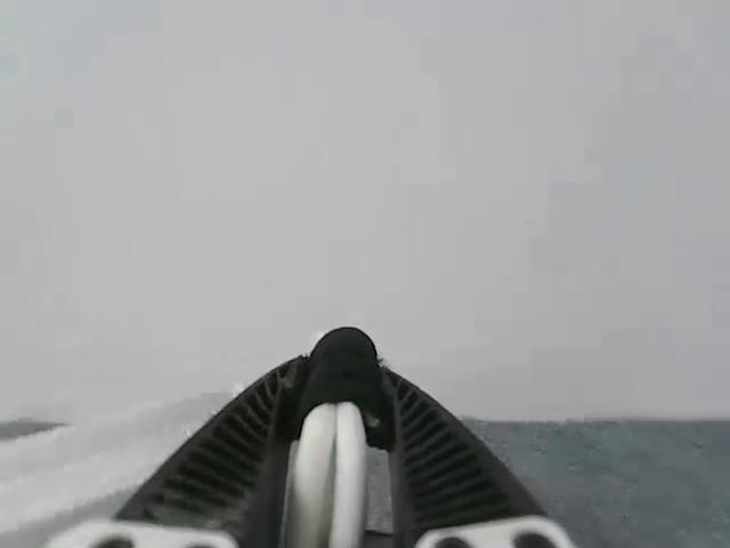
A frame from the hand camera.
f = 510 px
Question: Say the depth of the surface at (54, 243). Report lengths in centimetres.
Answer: 45.1 cm

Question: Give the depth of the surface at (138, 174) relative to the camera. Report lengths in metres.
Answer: 0.414 m

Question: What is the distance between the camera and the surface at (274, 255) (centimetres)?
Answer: 42.2 cm

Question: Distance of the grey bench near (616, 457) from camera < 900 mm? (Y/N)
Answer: Y

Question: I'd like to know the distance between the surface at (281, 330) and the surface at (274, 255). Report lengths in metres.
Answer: 0.071 m

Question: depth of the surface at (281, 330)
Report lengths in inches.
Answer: 17.8 in

